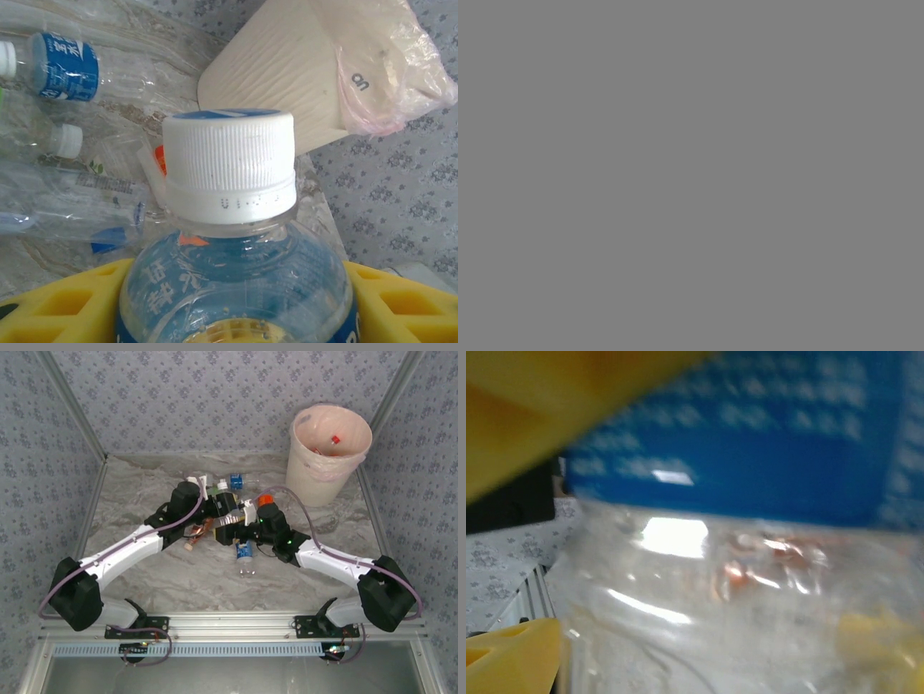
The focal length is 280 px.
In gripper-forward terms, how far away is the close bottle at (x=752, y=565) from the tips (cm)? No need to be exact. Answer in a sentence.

In the pointing direction, the distance still to close between the jaws and the close bottle at (x=752, y=565) is 19 centimetres.

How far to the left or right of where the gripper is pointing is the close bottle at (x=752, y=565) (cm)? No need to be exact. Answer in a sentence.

Measured left/right from the fingertips, the close bottle at (x=752, y=565) sits 6 centimetres right.

